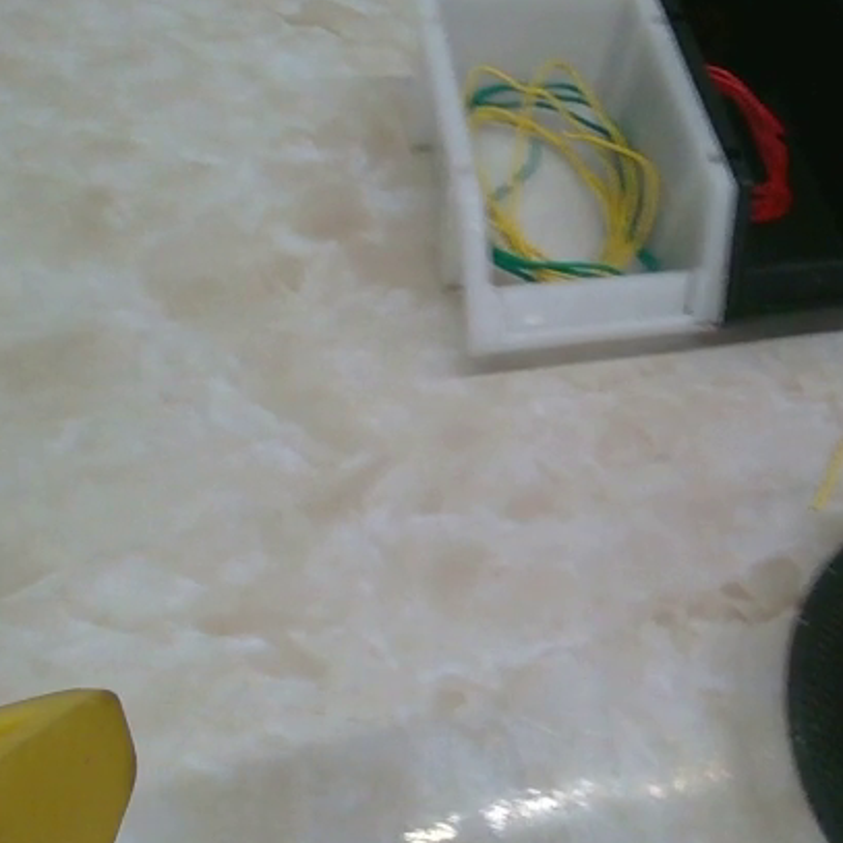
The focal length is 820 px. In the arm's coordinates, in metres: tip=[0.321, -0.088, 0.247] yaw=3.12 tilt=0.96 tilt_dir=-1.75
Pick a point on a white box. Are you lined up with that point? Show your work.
White box: at (514, 21)
Where the gripper would land if it went straight down: (401, 827)
Gap right in the picture ≈ 0.023 m
Gap up in the picture ≈ 0.363 m
Picture right, in the arm's axes = (cos(yaw), sin(yaw)) = (cos(3.12), sin(3.12)) = (-1.000, 0.022)
Picture up, in the arm's axes = (-sin(yaw), cos(yaw)) = (-0.022, -1.000)
Move = gap right * picture right + gap up * picture up = 0.023 * (-1.000, 0.022) + 0.363 * (-0.022, -1.000) = (-0.031, -0.362) m
Target = tip + move = (0.321, -0.088) + (-0.031, -0.362) = (0.290, -0.450) m
Distance to move = sqrt((-0.031)^2 + (-0.362)^2) = 0.363 m
Lined up (within 0.02 m)? 0.363 >= 0.02, so no
